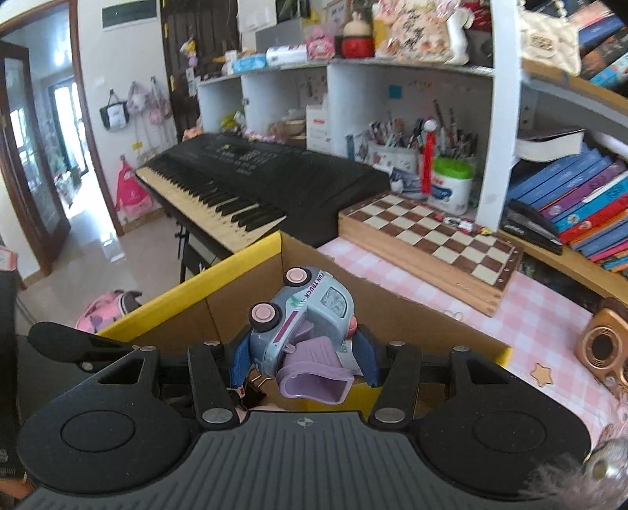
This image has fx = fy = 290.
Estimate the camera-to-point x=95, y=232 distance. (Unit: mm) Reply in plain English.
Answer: Estimated at 2297 mm.
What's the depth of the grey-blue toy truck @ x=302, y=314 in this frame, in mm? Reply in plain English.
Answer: Roughly 119 mm from the viewpoint.
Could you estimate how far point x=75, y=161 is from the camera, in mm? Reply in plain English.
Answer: It's 2271 mm away.
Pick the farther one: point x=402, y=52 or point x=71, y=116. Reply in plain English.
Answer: Point x=71, y=116, I'd say.
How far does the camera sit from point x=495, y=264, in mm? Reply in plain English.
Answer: Depth: 339 mm.
